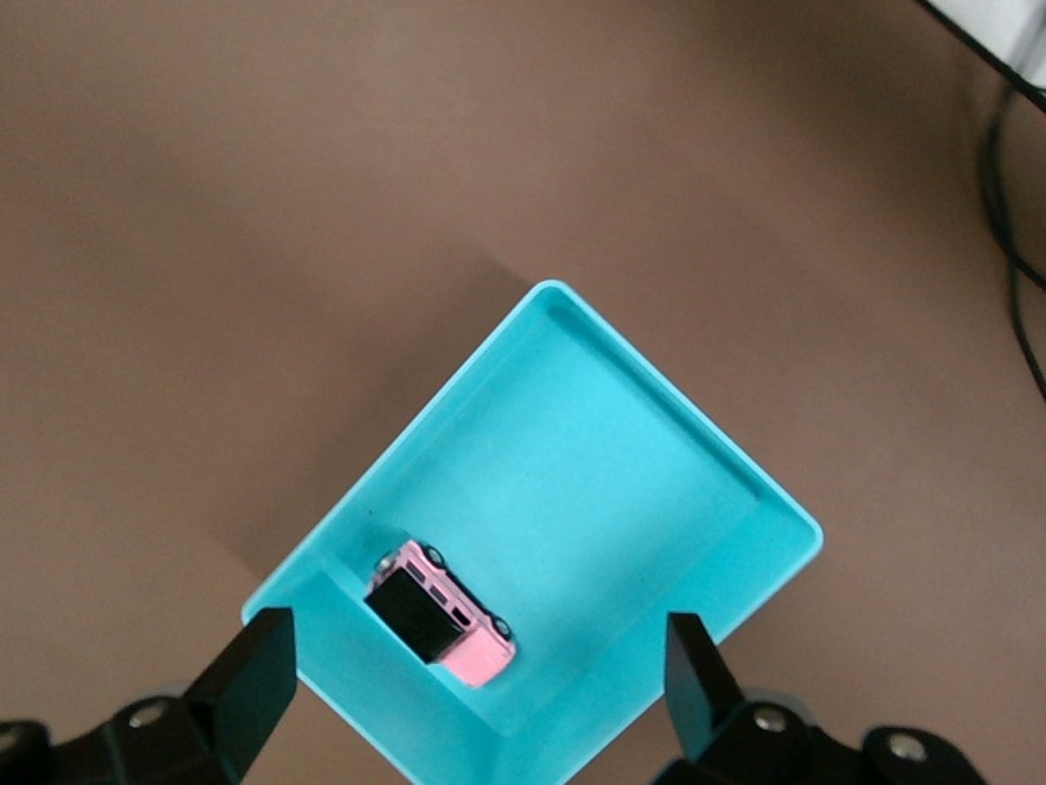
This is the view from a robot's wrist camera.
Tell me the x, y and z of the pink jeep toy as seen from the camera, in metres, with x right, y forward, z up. (-0.074, 0.469, -0.157)
